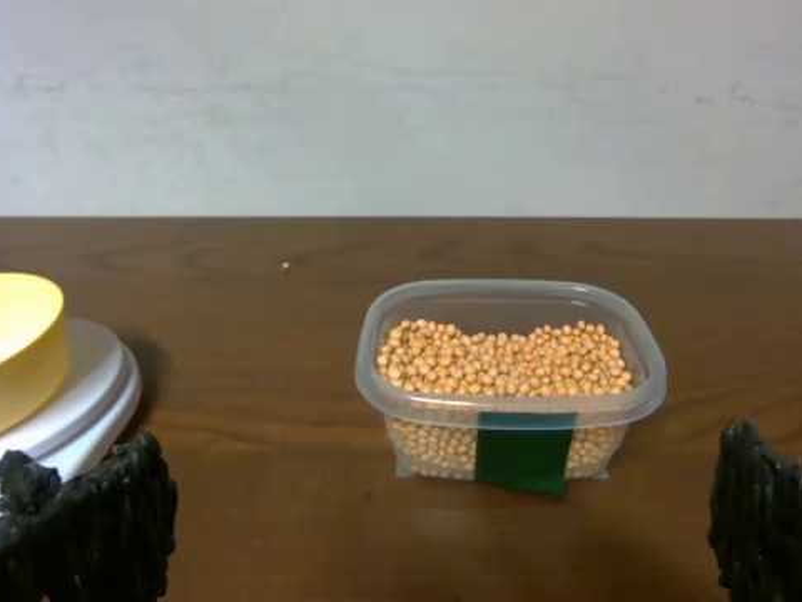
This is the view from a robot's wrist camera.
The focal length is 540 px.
**Question:** If I wanted my jaws lined up with the white scale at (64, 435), how far would I slide sideways?
**Answer:** The lateral shift required before the jaws line up with the white scale is 19.2 cm left.

**Question:** How far ahead of the fingertips is the white scale, measured along the gripper's pointing direction?
**Answer:** The approach depth from the fingertips to the white scale is about 15.1 cm.

